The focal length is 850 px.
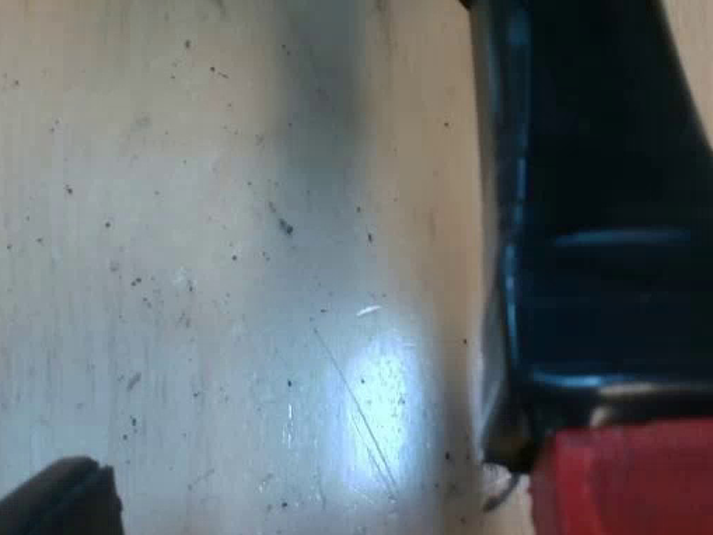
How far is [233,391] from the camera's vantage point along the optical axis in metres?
0.22

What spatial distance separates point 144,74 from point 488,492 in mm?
147

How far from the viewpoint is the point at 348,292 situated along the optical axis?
225 millimetres

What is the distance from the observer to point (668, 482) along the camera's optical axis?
0.07 m

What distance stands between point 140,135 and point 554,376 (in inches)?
7.45

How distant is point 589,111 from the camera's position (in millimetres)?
82

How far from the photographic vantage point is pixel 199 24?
24.7cm

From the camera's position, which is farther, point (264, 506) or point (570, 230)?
point (264, 506)

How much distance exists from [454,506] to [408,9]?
0.14 metres

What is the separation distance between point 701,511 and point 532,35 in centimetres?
4.8

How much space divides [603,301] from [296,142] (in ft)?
0.56

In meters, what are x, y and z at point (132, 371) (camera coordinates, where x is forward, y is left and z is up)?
(0.221, 0.058, -0.027)

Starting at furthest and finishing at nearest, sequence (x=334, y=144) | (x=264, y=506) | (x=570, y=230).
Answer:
(x=334, y=144)
(x=264, y=506)
(x=570, y=230)

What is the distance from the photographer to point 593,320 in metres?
0.07

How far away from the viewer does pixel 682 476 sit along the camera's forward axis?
7.0 centimetres

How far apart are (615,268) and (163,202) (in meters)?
0.18

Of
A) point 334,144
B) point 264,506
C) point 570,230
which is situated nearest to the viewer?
point 570,230

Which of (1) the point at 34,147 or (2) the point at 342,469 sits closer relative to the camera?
(2) the point at 342,469

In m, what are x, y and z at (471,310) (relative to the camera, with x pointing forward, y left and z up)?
(0.223, -0.030, -0.011)

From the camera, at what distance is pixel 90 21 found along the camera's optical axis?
0.814 ft

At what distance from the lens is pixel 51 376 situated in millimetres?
221

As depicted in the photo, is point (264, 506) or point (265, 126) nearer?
point (264, 506)

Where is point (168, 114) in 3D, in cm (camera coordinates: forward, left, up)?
(24.0, 5.2, 4.2)
